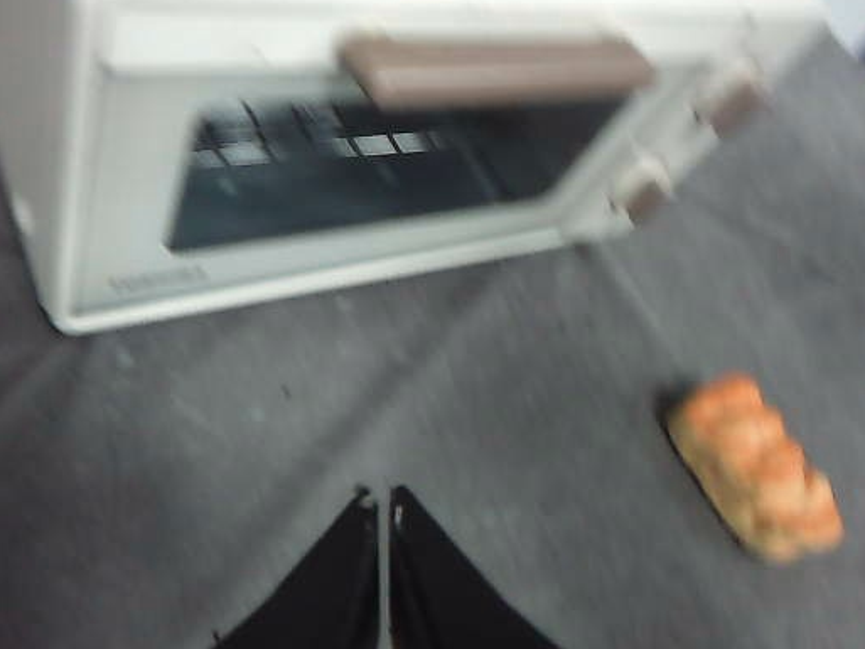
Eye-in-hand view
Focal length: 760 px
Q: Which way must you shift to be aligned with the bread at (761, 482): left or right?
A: right
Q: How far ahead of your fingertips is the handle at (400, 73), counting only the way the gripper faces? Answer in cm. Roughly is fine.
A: 14 centimeters
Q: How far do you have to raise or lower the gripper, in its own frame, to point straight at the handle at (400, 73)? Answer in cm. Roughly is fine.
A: up: 6 centimeters
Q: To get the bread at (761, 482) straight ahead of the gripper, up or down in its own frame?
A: down
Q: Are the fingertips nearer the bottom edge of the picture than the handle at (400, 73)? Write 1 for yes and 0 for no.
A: 1
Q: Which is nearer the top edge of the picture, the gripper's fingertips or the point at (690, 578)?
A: the gripper's fingertips
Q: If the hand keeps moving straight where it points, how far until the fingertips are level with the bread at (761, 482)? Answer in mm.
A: 241 millimeters
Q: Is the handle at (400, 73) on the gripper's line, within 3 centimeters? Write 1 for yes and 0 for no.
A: 0
